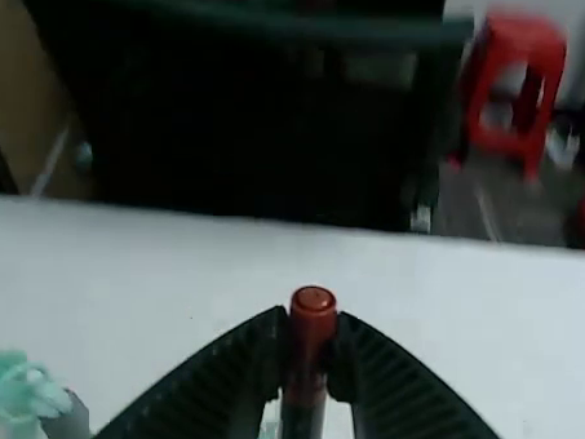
Operator: Does the red-capped pen at 311,313 or the point at 398,411 sit farther from the camera? Answer in a sentence.
Robot: Measured from the camera, the farther of the red-capped pen at 311,313 and the point at 398,411 is the red-capped pen at 311,313.
Operator: Compute the norm of the vector from the point at 385,416 to the point at 21,282. Use inches. No need to be exact. Answer in a sentence.
Robot: Measured point to point, the point at 385,416 and the point at 21,282 are 21 inches apart.
Operator: is the point at 331,363 behind the point at 385,416 depth-wise
Robot: Yes.
Operator: Which is at less depth: the point at 413,390 or the point at 21,282? Answer in a sentence.
Robot: Of the point at 413,390 and the point at 21,282, nearest the camera position is the point at 413,390.
Operator: Please identify which of the point at 527,189 and the point at 35,154 is nearest the camera. Answer in a sentence.
Robot: Of the point at 527,189 and the point at 35,154, the shallower in depth is the point at 35,154.
